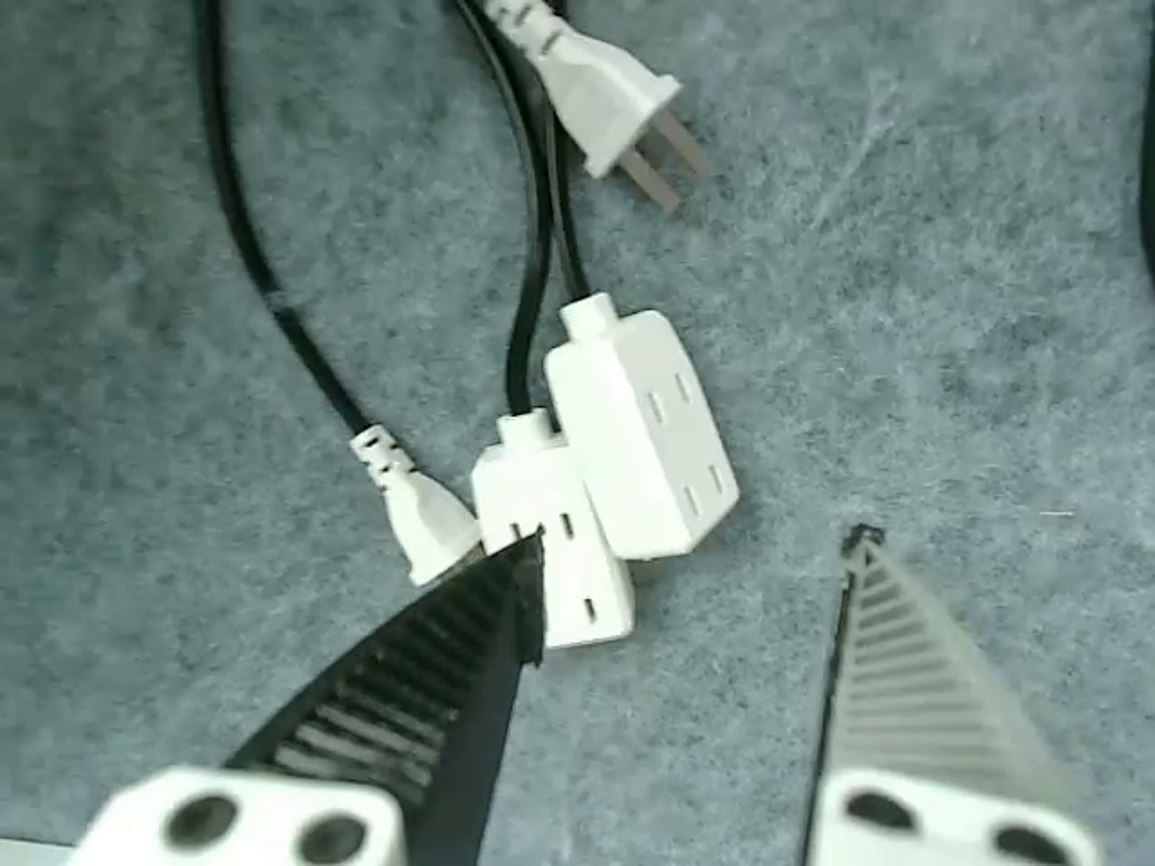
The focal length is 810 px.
the larger socket at (x=641, y=435) width estimate: 3 cm.
the larger socket at (x=641, y=435) length estimate: 6 cm.
more distant of the larger socket at (x=641, y=435) / the small plug at (x=419, y=524): The small plug.
measured distance the larger socket at (x=641, y=435) to the small plug at (x=419, y=524): 6 cm.
